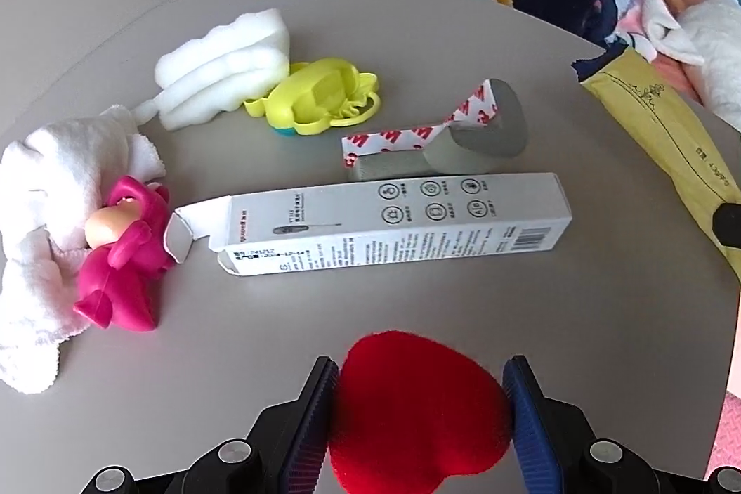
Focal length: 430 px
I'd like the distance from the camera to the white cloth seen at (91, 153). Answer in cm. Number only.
14.2
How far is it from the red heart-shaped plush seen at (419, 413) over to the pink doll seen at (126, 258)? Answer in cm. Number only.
12.7
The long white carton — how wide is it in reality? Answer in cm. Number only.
3.3
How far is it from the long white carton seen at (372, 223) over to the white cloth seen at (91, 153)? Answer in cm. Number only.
13.0
